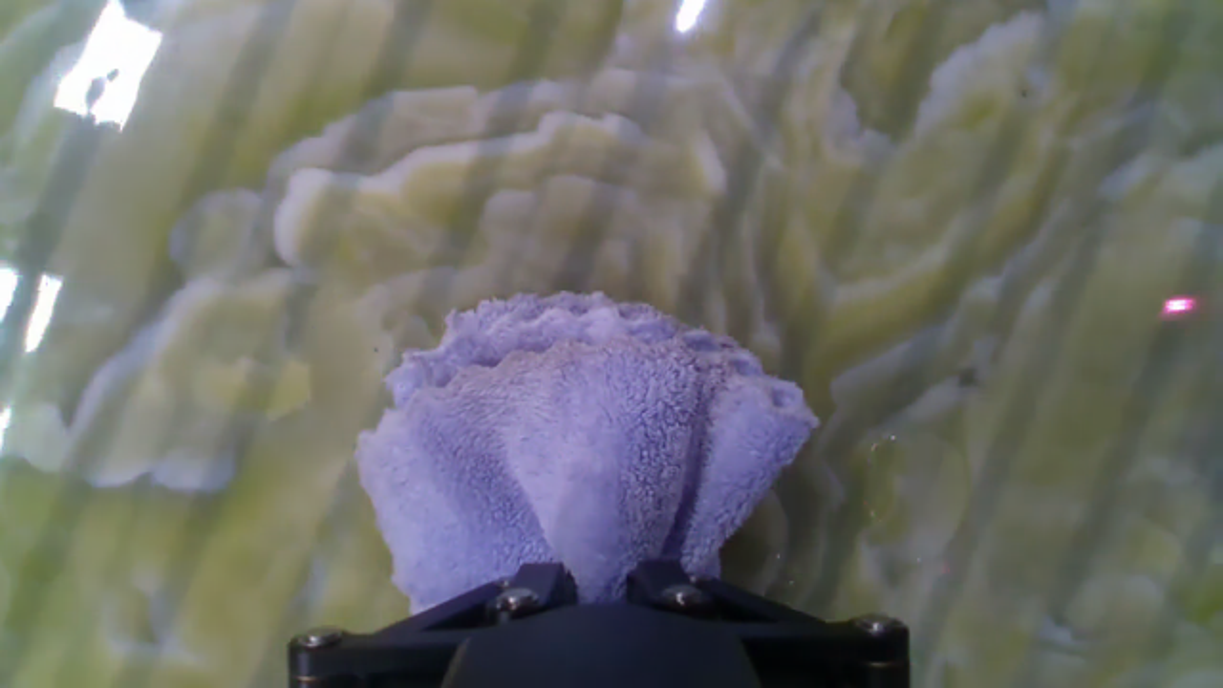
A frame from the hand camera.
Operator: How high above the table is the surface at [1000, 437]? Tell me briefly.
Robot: It's 0.0 cm up.
